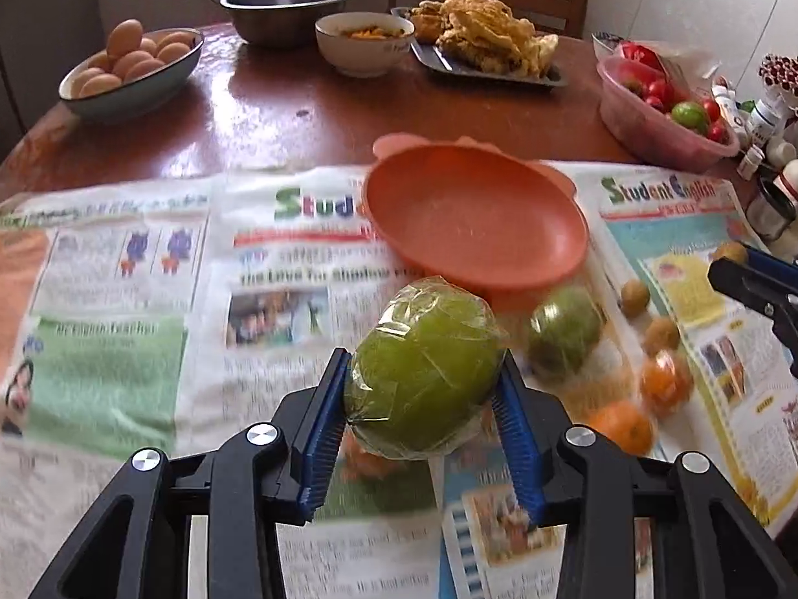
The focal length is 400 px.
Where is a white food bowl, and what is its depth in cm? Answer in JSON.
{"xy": [356, 57], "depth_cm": 37.9}
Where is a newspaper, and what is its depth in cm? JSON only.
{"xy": [119, 320], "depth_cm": 19.1}
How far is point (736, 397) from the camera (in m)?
0.219
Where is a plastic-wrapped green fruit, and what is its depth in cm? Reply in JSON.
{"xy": [424, 370], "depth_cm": 9.6}
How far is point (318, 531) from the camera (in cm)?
14.8
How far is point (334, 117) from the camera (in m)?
0.354
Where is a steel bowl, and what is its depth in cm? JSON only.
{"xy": [277, 13], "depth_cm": 38.5}
